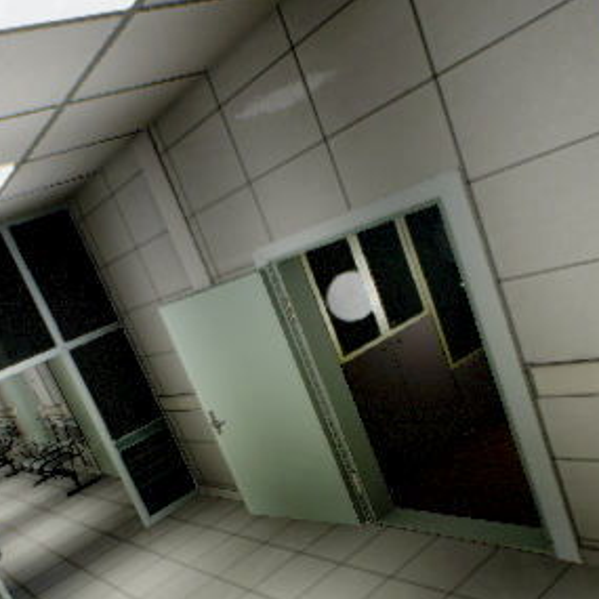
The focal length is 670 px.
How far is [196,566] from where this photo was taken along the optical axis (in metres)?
5.30

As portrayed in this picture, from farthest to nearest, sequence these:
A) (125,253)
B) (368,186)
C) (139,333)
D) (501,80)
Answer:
1. (139,333)
2. (125,253)
3. (368,186)
4. (501,80)

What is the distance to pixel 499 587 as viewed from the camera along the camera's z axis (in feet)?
11.7

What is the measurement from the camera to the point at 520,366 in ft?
11.2

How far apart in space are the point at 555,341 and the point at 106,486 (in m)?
7.35

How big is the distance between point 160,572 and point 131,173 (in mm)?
3340

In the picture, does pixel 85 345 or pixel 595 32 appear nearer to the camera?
pixel 595 32

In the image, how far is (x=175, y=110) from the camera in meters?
4.92

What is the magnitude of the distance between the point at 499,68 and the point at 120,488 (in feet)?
23.9

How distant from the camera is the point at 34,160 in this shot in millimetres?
4770

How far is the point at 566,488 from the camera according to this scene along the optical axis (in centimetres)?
345

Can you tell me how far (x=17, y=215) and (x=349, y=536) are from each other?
13.8 feet

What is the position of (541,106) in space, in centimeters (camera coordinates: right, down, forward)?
(98, -76, 295)

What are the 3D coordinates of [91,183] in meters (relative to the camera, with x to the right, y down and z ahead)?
(-1.89, -0.99, 6.32)

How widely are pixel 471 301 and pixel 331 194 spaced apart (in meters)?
1.06

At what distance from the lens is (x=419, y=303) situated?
576 cm

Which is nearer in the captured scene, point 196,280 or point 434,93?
point 434,93

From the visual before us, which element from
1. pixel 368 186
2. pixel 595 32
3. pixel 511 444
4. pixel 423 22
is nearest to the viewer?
pixel 595 32

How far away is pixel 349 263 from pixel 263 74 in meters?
1.70

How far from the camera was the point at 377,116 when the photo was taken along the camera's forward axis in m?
3.61

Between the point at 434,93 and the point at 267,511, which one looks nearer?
the point at 434,93

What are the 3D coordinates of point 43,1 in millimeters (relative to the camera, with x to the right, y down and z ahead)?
(-930, -1045, 2643)

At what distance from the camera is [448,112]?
329cm
